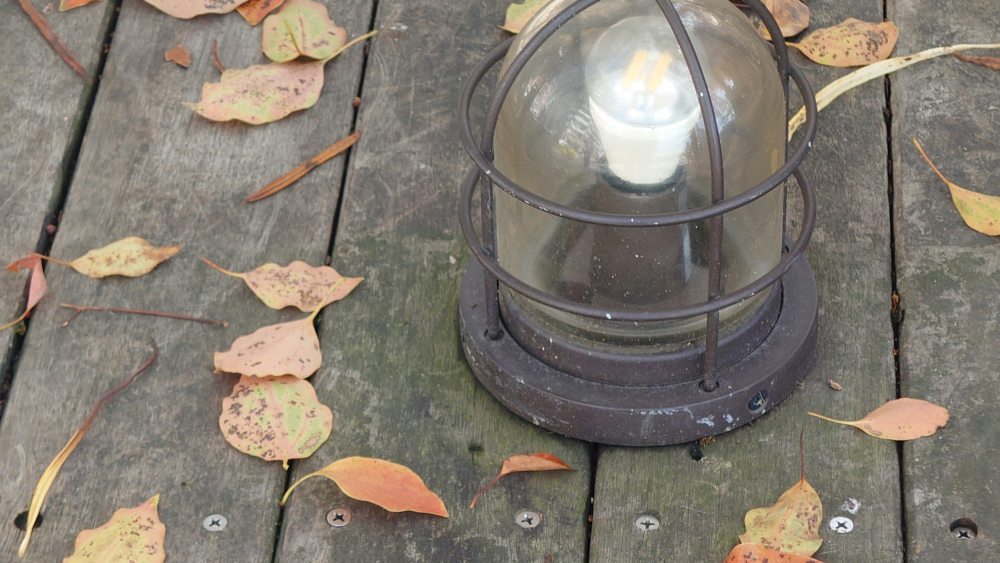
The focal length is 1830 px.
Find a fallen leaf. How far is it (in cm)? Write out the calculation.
Position in the image: (68, 450)
Opposite edges: (19, 554), (152, 339)
Apparent span = sqrt((152 - 19)^2 + (554 - 339)^2) = 253 px
True span: about 12.1 cm
Distance = focal length * true span / apparent span = 1830 * 12.1 / 253 = 87.5 cm
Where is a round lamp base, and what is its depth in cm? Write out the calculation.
Position in the image: (645, 402)
Opposite edges: (482, 382), (808, 366)
Apparent span = sqrt((808 - 482)^2 + (382 - 366)^2) = 326 px
True span: about 15.7 cm
Distance = focal length * true span / apparent span = 1830 * 15.7 / 326 = 88.1 cm
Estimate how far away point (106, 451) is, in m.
0.89
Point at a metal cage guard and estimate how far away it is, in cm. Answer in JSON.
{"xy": [618, 219], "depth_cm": 80.0}
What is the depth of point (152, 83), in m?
1.05
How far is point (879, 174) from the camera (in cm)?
99.1
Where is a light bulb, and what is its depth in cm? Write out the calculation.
Position in the image: (641, 101)
Opposite edges: (632, 18), (650, 185)
Apparent span = sqrt((650 - 632)^2 + (185 - 18)^2) = 168 px
True span: about 7.6 cm
Distance = focal length * true span / apparent span = 1830 * 7.6 / 168 = 82.8 cm
